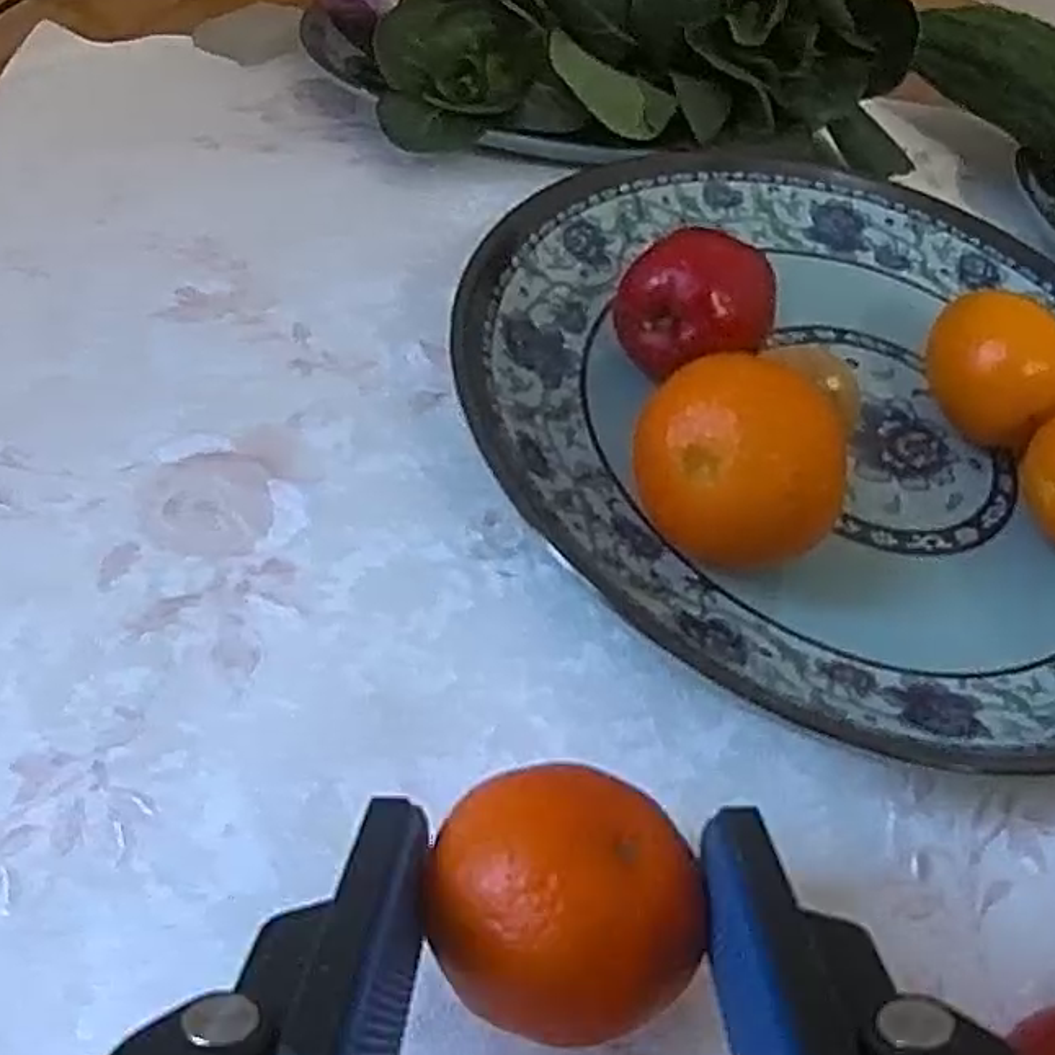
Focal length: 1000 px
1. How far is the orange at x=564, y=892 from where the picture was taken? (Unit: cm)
Depth: 10.4 cm.
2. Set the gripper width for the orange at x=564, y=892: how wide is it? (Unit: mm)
My estimate is 31 mm.
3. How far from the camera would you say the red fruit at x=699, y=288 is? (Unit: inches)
That's 7.0 in.
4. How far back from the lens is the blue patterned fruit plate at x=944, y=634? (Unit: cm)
17.0 cm from the camera.
